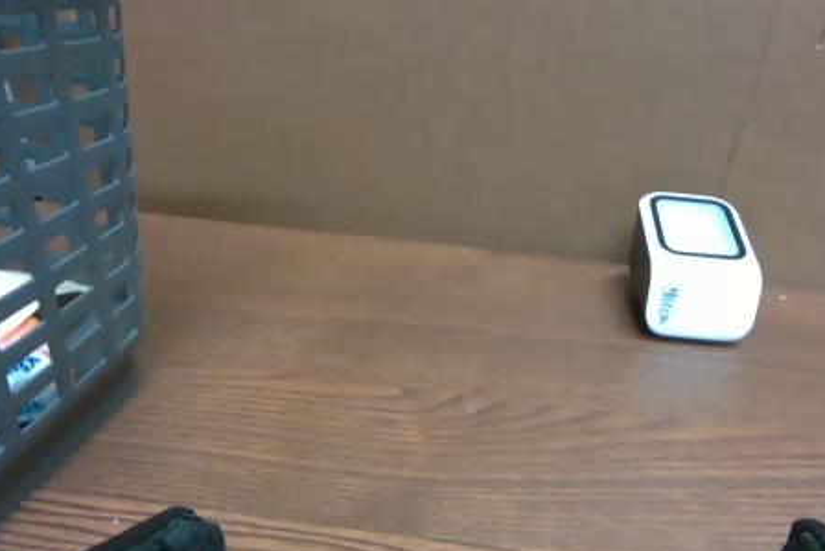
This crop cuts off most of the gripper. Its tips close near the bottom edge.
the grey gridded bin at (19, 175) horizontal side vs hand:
left
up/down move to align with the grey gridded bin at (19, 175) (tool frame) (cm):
up by 2.4
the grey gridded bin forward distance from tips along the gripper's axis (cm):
17.1
